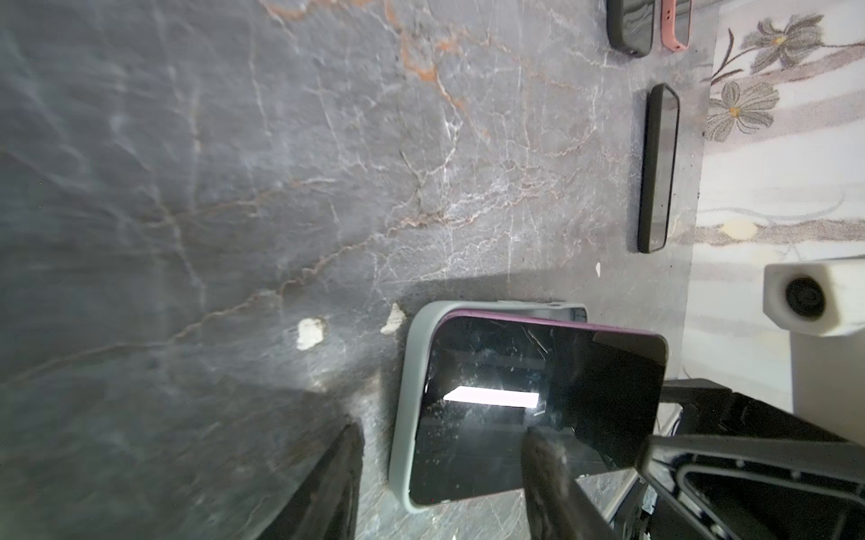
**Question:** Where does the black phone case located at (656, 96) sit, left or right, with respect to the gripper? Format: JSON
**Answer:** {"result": "right"}

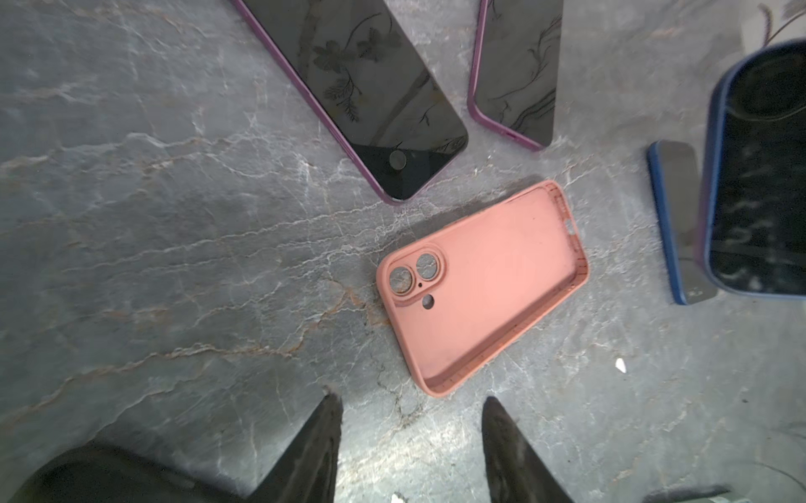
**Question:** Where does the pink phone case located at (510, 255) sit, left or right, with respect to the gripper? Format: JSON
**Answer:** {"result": "right"}

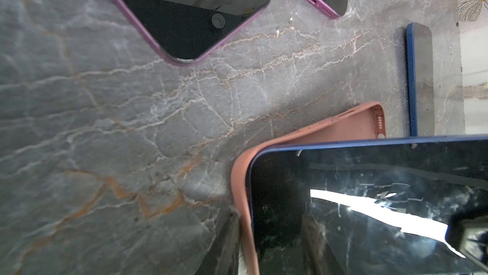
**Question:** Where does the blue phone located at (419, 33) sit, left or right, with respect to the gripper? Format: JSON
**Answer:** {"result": "right"}

